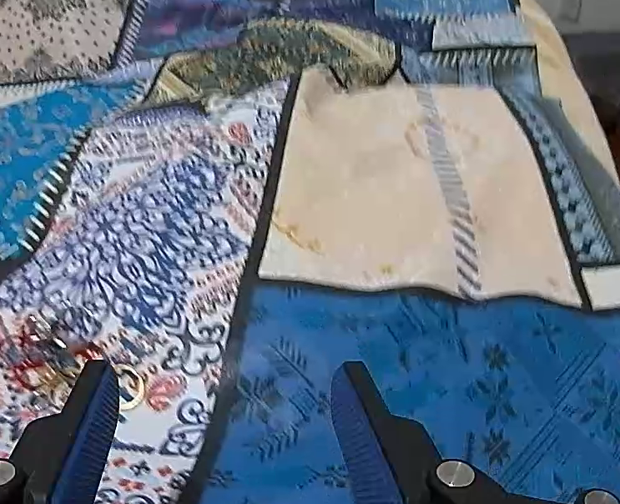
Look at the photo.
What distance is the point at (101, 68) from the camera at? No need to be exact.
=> approximately 23 in
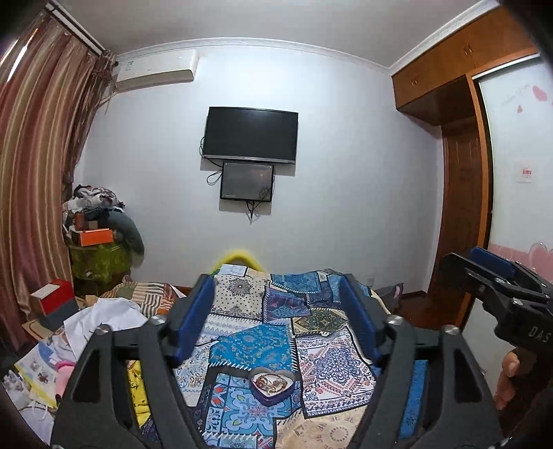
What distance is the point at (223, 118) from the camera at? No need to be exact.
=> approximately 60 in
